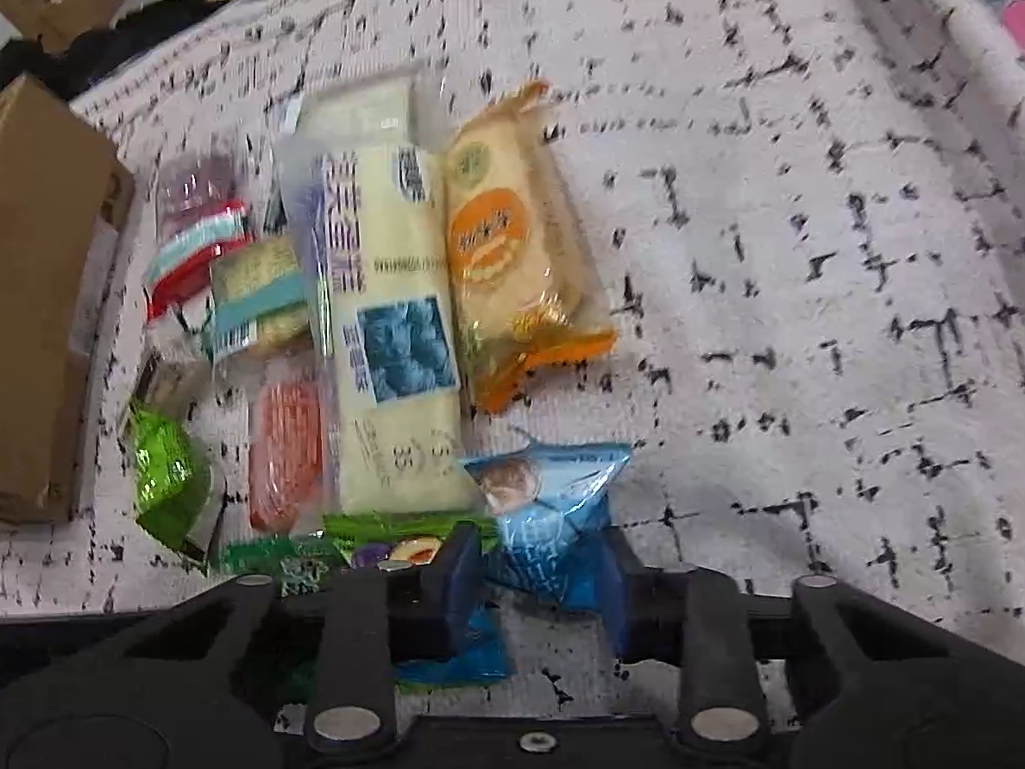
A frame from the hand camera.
Starting a slow upward pan at the bottom of the picture, which would a viewer see before the other: the green snack packet at <181, 490> or the orange-ended biscuit packet at <526, 287>? the green snack packet
Poking the green snack packet at <181, 490> so it drifts away from the orange-ended biscuit packet at <526, 287>: left or right side, as the camera sees it? right
To reach the green snack packet at <181, 490> starting at the orange-ended biscuit packet at <526, 287>, which would be the wrong way to move in the image, right or left? right
With the camera turning leftward, would whatever is at the centre of the current view leave the shot earlier or later than the patterned cloth at <909, 362>? later
